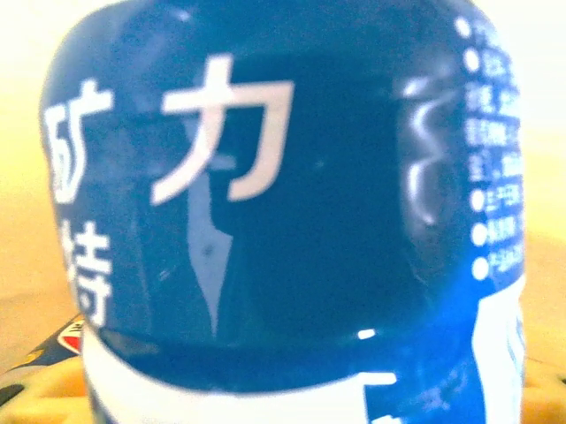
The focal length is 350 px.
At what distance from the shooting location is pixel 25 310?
0.275 m

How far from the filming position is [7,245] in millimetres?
282

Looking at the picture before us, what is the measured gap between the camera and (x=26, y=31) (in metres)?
0.302

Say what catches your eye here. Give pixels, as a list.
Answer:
- blue bottle [283, 222]
